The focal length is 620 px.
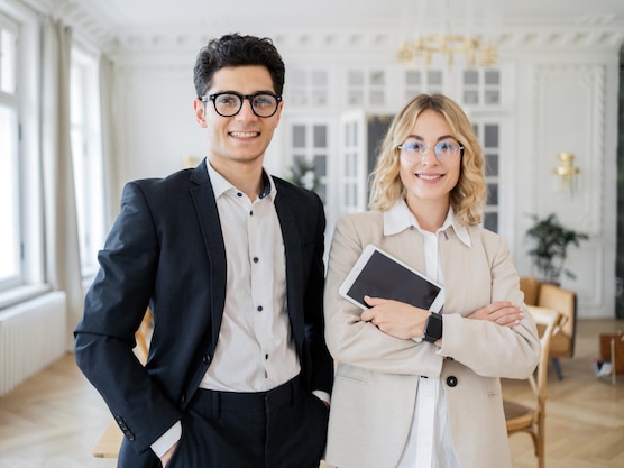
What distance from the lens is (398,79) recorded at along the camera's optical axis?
28.5ft

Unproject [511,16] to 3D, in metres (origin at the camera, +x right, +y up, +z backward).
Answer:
(2.55, 2.79, -8.04)

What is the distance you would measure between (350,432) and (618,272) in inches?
319

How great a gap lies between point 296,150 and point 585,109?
4047 millimetres

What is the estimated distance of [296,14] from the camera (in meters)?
7.91

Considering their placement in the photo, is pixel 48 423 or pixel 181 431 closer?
pixel 181 431

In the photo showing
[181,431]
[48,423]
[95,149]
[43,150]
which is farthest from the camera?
[95,149]

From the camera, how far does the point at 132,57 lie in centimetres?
866

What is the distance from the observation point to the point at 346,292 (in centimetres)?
181

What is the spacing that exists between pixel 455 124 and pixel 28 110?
5293mm

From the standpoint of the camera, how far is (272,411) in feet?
5.50

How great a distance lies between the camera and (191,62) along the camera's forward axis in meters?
8.71

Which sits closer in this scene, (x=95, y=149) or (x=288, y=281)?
(x=288, y=281)

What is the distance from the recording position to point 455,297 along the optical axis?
1.83m

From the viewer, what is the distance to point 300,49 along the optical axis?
8647mm

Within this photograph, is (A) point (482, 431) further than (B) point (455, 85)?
No

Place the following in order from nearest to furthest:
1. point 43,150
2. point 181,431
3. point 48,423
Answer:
point 181,431 < point 48,423 < point 43,150

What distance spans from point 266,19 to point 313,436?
285 inches

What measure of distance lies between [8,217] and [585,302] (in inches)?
292

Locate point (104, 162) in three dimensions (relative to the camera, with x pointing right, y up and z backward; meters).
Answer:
(-2.64, 0.92, -7.92)

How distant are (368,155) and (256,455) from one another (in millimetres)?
7242

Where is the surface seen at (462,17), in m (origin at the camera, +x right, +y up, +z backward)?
(1.87, 2.69, -7.79)

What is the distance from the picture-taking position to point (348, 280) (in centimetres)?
182
